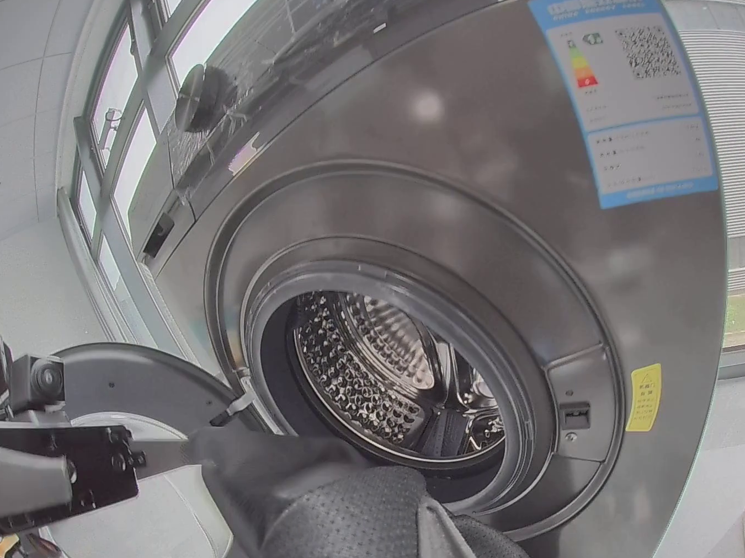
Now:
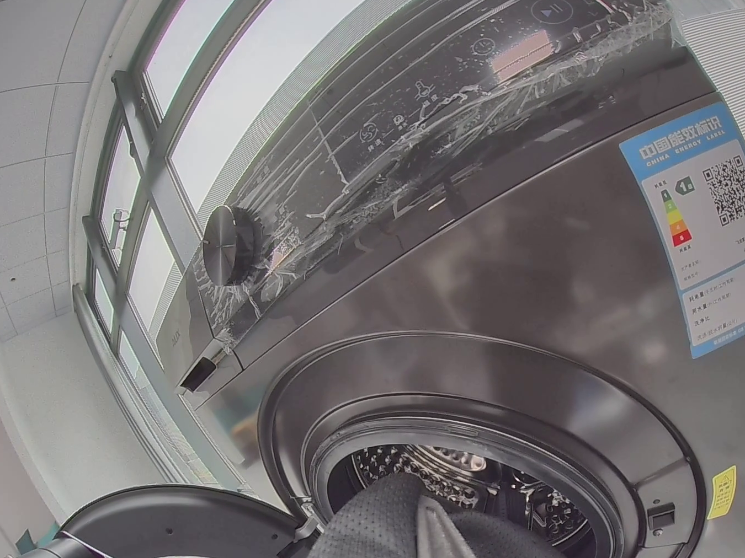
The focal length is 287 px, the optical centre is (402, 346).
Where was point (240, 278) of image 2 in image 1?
[201, 124]
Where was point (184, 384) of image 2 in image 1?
[145, 251]
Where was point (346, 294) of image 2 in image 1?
[284, 131]
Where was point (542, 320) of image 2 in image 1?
[446, 149]
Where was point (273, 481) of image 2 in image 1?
[215, 347]
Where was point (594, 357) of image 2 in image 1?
[497, 192]
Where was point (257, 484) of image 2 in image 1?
[201, 353]
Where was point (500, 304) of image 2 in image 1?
[409, 133]
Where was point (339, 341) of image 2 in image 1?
[275, 178]
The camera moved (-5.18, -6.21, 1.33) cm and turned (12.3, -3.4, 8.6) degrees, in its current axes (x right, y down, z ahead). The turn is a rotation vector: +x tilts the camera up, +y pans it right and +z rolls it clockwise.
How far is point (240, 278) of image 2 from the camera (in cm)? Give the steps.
In image 1: (201, 124)
Lens distortion: too large to triangulate
Depth ≈ 19.0 cm
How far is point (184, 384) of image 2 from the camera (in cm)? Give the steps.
In image 1: (145, 251)
Lens distortion: too large to triangulate
Depth ≈ 32.2 cm
